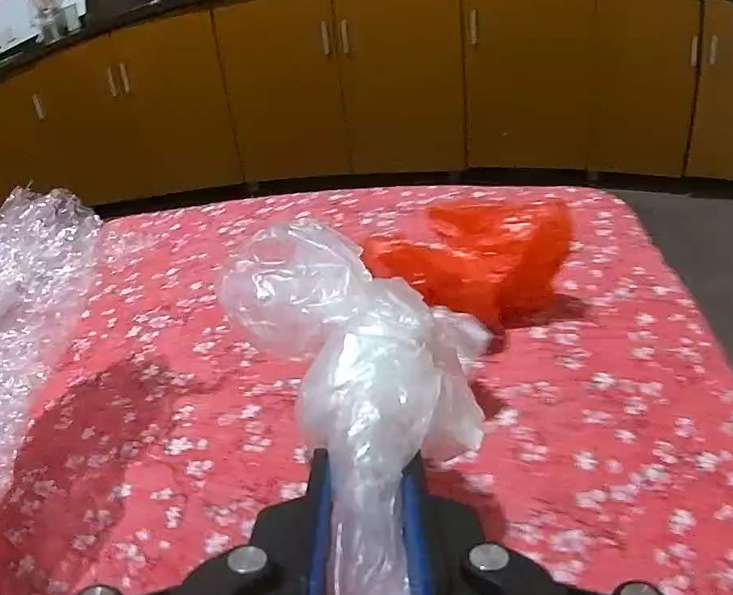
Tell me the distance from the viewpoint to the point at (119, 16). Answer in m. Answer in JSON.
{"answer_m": 1.30}
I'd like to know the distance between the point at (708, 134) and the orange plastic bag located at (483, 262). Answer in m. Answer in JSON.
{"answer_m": 1.65}
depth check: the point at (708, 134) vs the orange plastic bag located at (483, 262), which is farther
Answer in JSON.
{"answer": "point at (708, 134)"}
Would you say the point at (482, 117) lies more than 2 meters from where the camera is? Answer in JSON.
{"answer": false}
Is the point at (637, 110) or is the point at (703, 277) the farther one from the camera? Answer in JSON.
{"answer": "point at (637, 110)"}
